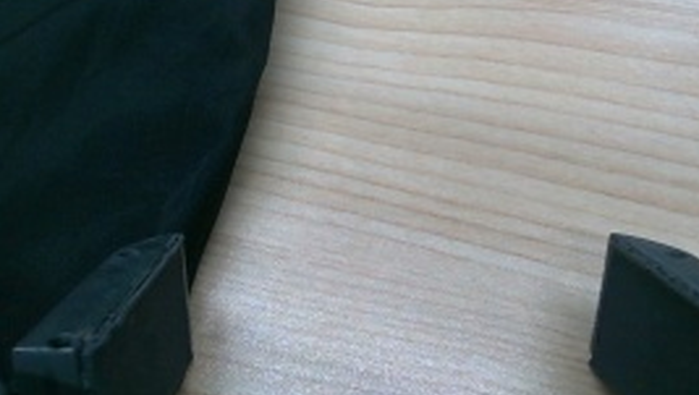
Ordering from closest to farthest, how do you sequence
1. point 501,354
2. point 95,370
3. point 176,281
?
point 95,370 < point 176,281 < point 501,354

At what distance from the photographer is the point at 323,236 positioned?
0.427ft

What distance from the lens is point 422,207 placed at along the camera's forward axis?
0.13 meters

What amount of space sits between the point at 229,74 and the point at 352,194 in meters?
0.05

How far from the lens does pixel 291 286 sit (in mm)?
124

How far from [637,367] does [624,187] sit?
0.06 metres

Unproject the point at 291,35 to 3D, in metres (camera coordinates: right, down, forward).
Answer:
(-0.016, -0.046, 0.164)

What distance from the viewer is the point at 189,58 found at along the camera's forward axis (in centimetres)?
15.5

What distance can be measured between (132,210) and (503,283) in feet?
0.28

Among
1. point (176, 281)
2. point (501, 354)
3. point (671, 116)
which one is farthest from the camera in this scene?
point (671, 116)

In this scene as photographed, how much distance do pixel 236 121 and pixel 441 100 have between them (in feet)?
0.17

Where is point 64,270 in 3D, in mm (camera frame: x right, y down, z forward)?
(-59, 15, 115)

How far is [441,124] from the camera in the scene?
0.15m

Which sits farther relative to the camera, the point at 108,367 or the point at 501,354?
the point at 501,354

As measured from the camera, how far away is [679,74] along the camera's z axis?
0.15 m

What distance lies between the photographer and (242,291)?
0.406 feet

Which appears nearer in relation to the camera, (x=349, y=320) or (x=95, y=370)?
(x=95, y=370)

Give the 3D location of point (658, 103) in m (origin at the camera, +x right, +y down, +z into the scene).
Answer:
(0.080, -0.024, 0.150)

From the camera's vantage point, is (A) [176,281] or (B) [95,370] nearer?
(B) [95,370]

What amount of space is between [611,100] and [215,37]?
0.350ft

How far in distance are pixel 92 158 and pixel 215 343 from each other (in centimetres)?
5.3

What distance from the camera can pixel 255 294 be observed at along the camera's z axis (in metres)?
0.12

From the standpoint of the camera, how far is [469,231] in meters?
0.13
